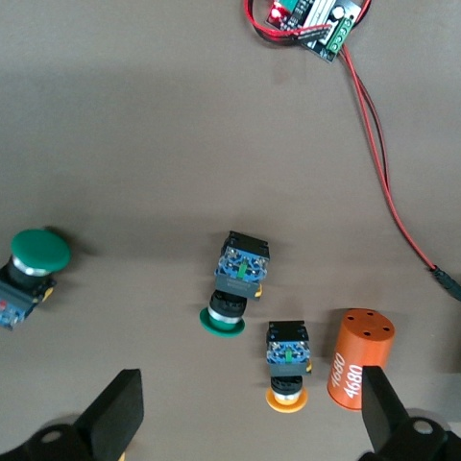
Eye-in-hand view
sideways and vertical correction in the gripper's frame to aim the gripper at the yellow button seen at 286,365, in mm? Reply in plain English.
It's 18 mm to the right and 64 mm down.
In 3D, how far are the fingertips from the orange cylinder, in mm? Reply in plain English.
My estimate: 164 mm.
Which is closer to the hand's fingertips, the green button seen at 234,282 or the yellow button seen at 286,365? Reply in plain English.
The green button is nearest.
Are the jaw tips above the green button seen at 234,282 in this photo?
No.
